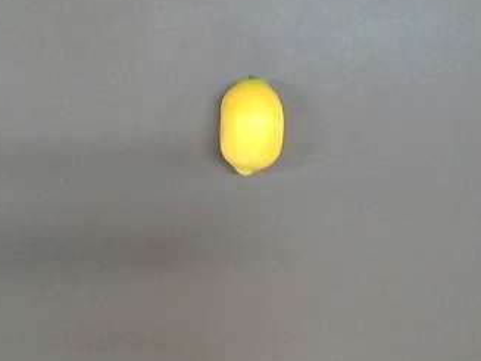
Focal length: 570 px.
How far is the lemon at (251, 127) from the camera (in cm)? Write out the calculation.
Actual span: about 8.8 cm
Edge pixels: (251, 77), (251, 173)
Span in the image = 173 - 77 = 96 px
Depth = focal length * actual span / span in the image = 570 * 8.8 / 96 = 52.2 cm
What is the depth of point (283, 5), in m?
0.551
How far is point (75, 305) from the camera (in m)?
0.623
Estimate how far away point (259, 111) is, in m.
0.510
